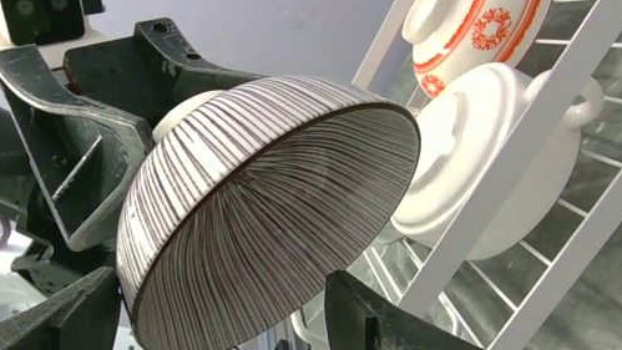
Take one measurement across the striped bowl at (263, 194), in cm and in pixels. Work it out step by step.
Physical size ≈ 8.7 cm
Edges: (129, 311), (375, 96)
Size in pixels = sqrt((375 - 129)^2 + (311 - 96)^2) = 327 px
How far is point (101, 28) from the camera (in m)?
0.693
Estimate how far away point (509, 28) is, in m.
0.312
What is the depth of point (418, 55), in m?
0.368
